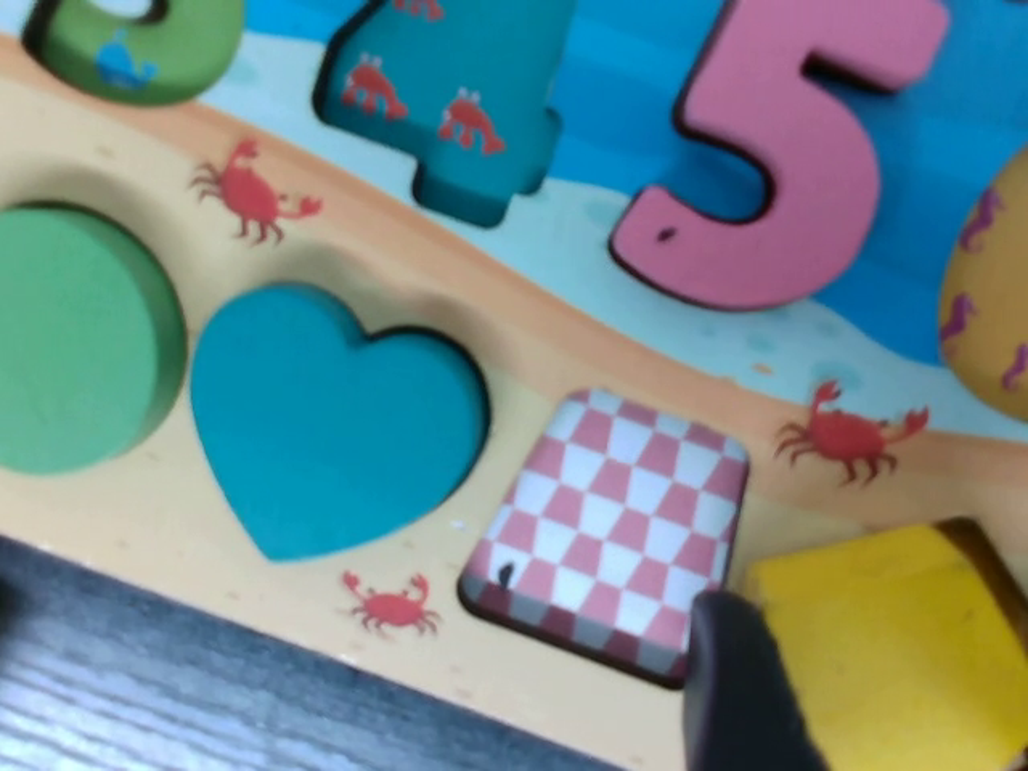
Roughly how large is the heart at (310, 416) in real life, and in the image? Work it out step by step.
True size ≈ 3.4 cm
Opposite edges: (208, 455), (470, 357)
Apparent size = √((470 − 208)² + (455 − 357)²) = 280 px
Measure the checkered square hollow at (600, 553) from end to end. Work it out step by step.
True size ≈ 3.3 cm
Opposite edges: (566, 645), (655, 412)
Apparent size = √((655 − 566)² + (645 − 412)²) = 249 px
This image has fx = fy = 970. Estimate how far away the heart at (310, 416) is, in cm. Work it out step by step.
Depth = focal length × true size / apparent size = 970 × 3.4 / 280 = 11.8 cm
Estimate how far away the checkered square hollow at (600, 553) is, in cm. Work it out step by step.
Depth = focal length × true size / apparent size = 970 × 3.3 / 249 = 12.9 cm
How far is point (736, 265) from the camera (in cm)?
11.0
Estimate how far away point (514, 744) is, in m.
0.132
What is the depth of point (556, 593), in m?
0.124
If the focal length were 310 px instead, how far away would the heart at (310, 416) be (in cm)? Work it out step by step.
Depth = focal length × true size / apparent size = 310 × 3.4 / 280 = 3.8 cm
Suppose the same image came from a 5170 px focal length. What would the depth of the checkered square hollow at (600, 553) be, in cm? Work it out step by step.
Depth = focal length × true size / apparent size = 5170 × 3.3 / 249 = 68.5 cm
